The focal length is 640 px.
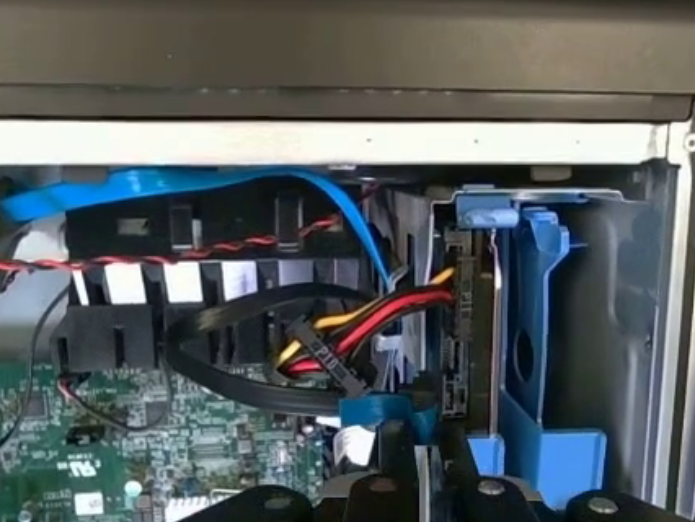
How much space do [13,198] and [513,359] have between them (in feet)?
0.572

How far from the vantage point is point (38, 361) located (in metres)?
0.323

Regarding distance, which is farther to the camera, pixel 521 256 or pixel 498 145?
pixel 521 256

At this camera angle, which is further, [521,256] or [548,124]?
[521,256]

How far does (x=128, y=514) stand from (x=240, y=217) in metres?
0.196

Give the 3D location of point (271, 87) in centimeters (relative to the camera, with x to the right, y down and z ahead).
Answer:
(-1.9, -4.3, 16.1)

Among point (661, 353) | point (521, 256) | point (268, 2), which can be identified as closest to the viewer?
point (268, 2)

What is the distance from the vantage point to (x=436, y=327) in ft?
0.665

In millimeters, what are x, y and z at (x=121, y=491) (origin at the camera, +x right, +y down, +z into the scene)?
(-117, 119, 334)

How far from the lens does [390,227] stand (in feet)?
0.865

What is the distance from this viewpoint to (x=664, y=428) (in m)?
0.190

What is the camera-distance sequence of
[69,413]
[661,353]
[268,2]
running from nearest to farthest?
[268,2]
[661,353]
[69,413]

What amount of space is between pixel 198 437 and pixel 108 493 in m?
0.054

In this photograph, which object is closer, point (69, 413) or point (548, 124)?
point (548, 124)

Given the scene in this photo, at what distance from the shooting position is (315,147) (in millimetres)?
165

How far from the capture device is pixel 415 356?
221mm

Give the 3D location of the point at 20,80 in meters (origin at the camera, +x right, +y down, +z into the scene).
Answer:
(-0.078, -0.043, 0.155)

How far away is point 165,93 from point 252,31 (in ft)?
0.086

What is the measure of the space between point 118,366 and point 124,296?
0.092ft

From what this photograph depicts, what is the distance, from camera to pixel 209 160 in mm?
164

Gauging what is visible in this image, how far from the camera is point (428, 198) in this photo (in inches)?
7.62

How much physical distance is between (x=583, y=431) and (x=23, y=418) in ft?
0.874

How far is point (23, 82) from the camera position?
0.155m
